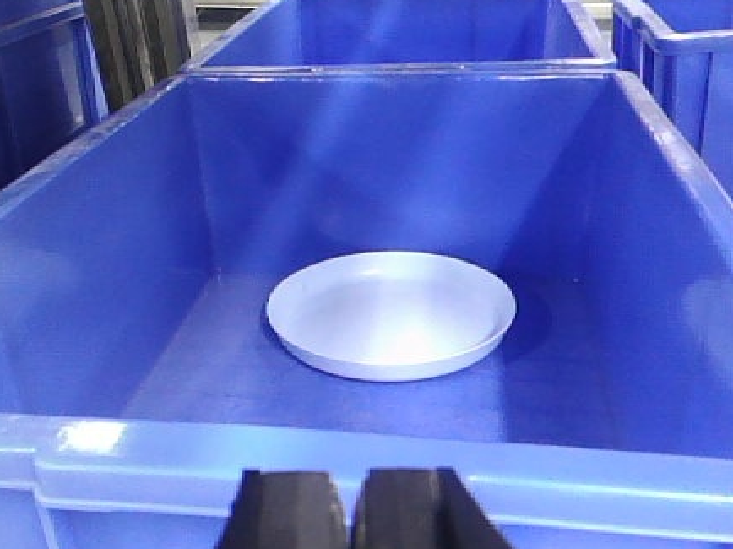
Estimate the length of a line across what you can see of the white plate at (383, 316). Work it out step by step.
Actual size ~ 17.6 cm
Edges: (267, 316), (514, 316)
Size in the image = 514 - 267 = 247 px
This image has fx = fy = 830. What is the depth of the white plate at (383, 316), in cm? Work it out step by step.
Depth = focal length * actual size / size in the image = 830 * 17.6 / 247 = 59.1 cm
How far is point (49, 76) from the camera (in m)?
0.847
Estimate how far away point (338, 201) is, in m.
0.675
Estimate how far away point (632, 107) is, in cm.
52.3
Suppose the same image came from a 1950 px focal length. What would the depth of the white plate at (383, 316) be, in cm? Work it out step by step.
Depth = focal length * actual size / size in the image = 1950 * 17.6 / 247 = 138.9 cm
